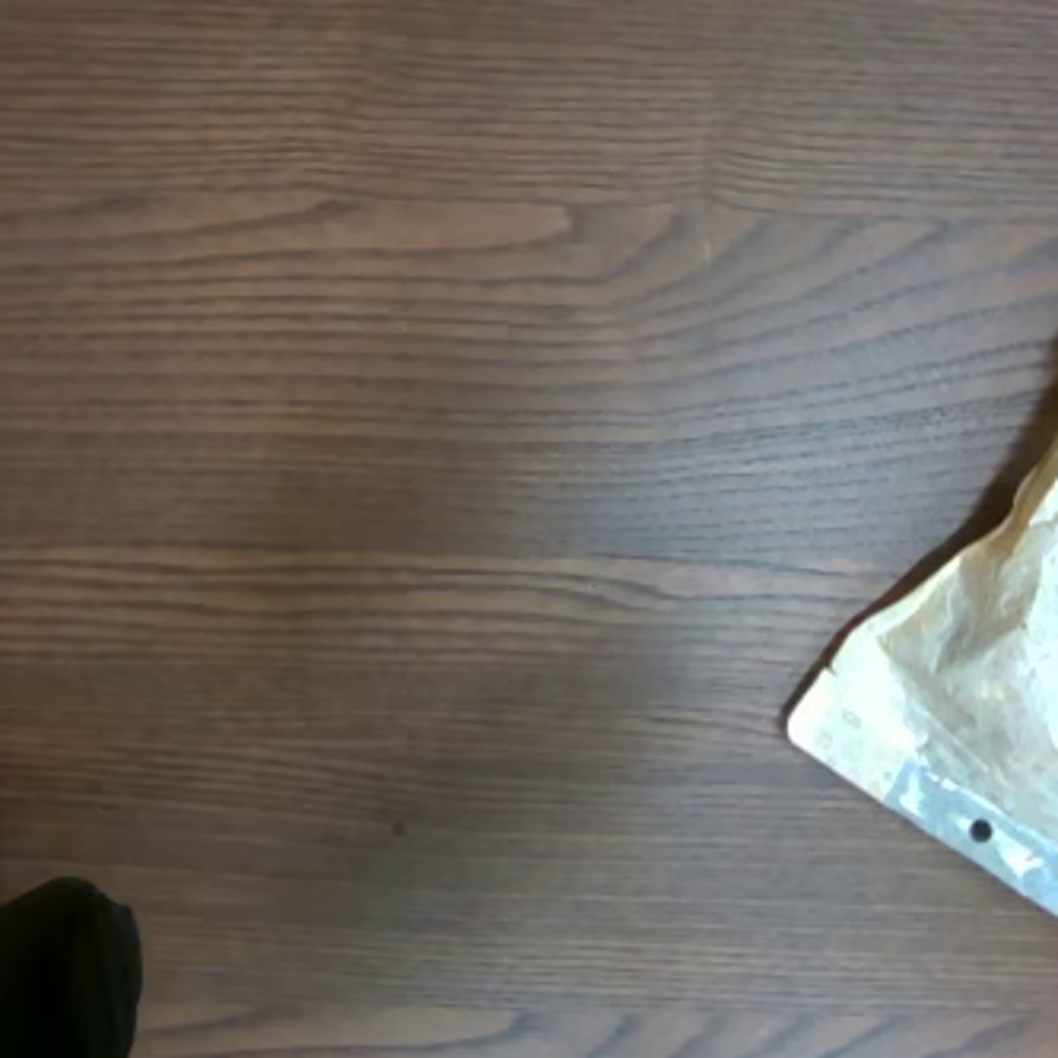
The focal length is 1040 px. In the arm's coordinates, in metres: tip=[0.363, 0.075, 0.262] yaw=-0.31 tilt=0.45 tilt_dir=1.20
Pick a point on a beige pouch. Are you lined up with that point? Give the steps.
Beige pouch: pixel (1043, 703)
Where the gripper would land: (588, 665)
Gap right in the picture ≈ 0.146 m
Gap up in the picture ≈ -0.008 m
Picture right, in the arm's axes = (cos(yaw), sin(yaw)) = (cos(-0.31), sin(-0.31)) = (0.952, -0.305)
Picture up, in the arm's axes = (-sin(yaw), cos(yaw)) = (0.305, 0.952)
Move = gap right × picture right + gap up × picture up = 0.146 × (0.952, -0.305) + (-0.008) × (0.305, 0.952) = (0.137, -0.052) m
New position = tip + move = (0.363, 0.075) + (0.137, -0.052) = (0.500, 0.023) m
Distance to move = √(0.137² + (-0.052)²) = 0.147 m
Lined up (within 0.02 m)? 0.147 ≥ 0.02, so no
